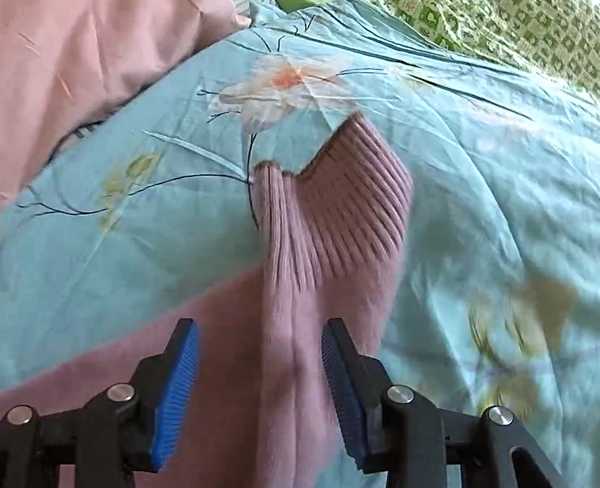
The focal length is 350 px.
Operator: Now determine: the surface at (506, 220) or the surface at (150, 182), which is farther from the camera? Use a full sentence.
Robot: Between the surface at (506, 220) and the surface at (150, 182), the object deeper in the scene is the surface at (150, 182).
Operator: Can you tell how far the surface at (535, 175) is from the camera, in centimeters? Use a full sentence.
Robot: In this image, the depth of the surface at (535, 175) is roughly 17.5 cm.
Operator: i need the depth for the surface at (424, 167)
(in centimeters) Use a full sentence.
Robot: From the lens, the surface at (424, 167) is about 18.8 cm away.
